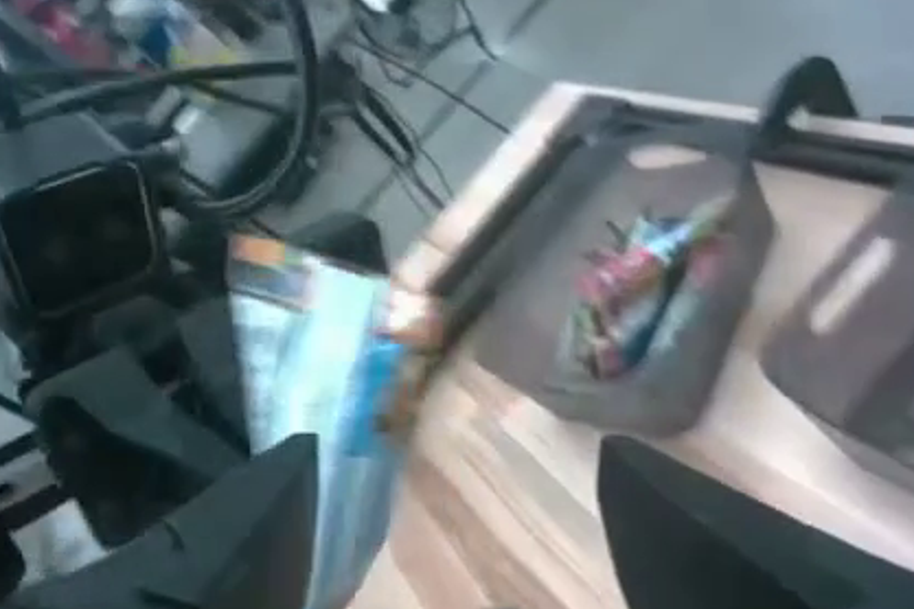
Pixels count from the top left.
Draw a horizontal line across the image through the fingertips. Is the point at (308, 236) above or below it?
The point at (308, 236) appears above the fingertips in the image.
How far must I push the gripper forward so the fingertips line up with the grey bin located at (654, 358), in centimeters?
31.4 cm ahead.
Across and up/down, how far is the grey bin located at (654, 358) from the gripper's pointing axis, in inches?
Shift 5.9 in right and 4.3 in down.
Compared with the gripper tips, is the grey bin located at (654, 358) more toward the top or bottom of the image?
The grey bin located at (654, 358) is closer to the top edge than the gripper tips.
